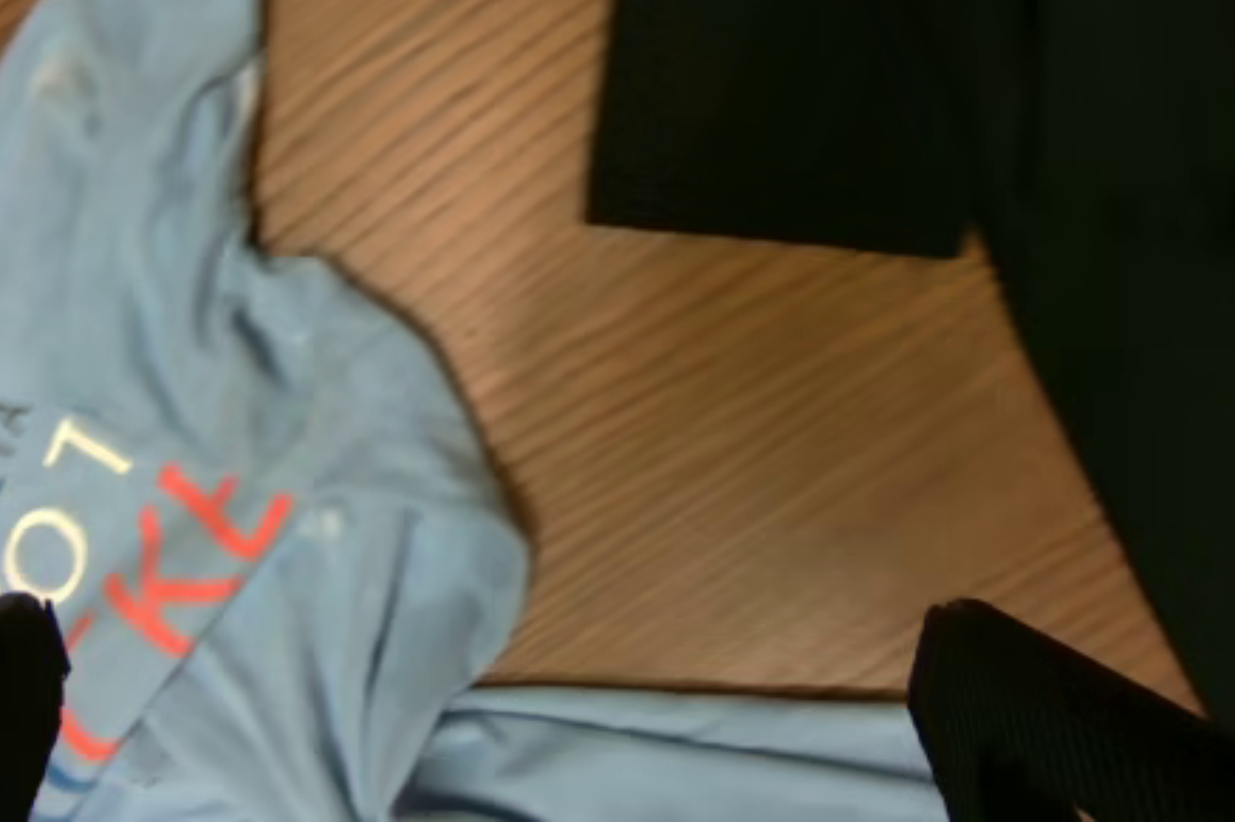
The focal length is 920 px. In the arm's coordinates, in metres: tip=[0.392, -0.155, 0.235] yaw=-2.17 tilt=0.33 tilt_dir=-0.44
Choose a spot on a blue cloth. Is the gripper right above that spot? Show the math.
Blue cloth: pixel (128, 425)
Going straight down, the gripper lands at: (525, 336)
Error right in the picture ≈ -0.152 m
Error up in the picture ≈ -0.037 m
Picture right, in the arm's axes = (cos(yaw), sin(yaw)) = (cos(-2.17), sin(-2.17)) = (-0.564, -0.826)
Picture up, in the arm's axes = (-sin(yaw), cos(yaw)) = (0.826, -0.564)
Move = error right * picture right + error up * picture up = -0.152 * (-0.564, -0.826) + (-0.037) * (0.826, -0.564) = (0.055, 0.146) m
Goal = tip + move = (0.392, -0.155) + (0.055, 0.146) = (0.447, -0.009) m
Length of the move = sqrt(0.055^2 + 0.146^2) = 0.156 m
Lined up (within 0.02 m)? 0.156 >= 0.02, so no
